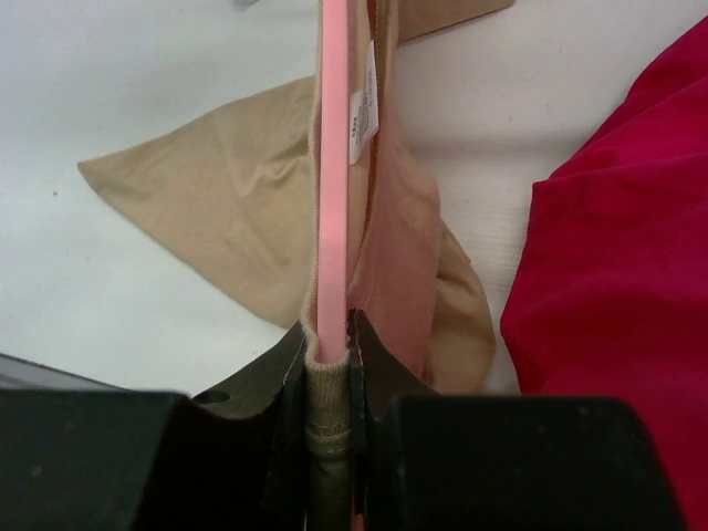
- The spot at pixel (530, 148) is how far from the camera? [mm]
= 366
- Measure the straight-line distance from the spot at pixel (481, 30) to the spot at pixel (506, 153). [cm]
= 11.8
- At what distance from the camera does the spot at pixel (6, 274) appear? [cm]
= 55.0
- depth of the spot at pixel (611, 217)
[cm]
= 23.0
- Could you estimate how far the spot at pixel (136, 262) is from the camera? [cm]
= 48.6
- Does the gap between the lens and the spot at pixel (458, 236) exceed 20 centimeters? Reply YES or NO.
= YES
